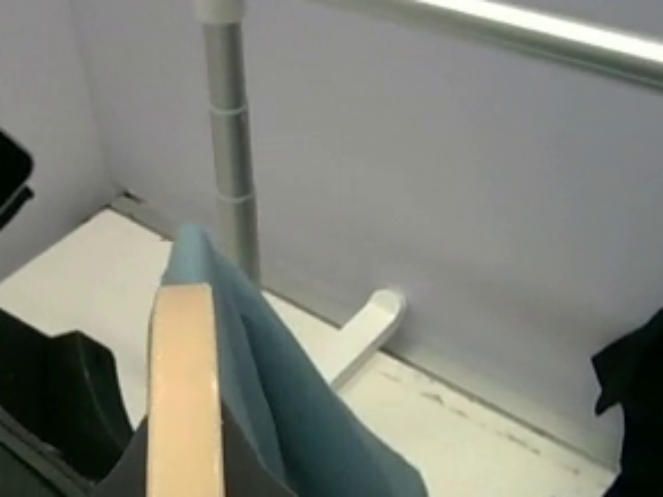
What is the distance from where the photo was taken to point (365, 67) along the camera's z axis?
676 mm

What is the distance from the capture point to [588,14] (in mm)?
545

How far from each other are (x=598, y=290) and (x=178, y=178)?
0.438 meters

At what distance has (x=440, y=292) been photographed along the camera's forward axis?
75.4 centimetres

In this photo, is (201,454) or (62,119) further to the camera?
(62,119)

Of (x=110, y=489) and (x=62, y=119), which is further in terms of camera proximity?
(x=62, y=119)

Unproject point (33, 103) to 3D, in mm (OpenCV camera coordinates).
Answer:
(-300, -146, 878)

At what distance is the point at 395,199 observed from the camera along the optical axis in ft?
2.396

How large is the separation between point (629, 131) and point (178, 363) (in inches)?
20.41

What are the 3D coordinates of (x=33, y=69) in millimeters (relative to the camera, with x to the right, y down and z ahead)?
(-295, -177, 862)

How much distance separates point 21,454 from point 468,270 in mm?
580

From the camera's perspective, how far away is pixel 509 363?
2.423 ft

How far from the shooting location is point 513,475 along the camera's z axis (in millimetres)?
681

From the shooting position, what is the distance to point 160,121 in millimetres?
879

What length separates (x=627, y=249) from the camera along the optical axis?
2.037ft

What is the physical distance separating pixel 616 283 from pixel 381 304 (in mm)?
212

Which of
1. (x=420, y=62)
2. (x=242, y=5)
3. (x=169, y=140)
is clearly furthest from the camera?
(x=169, y=140)

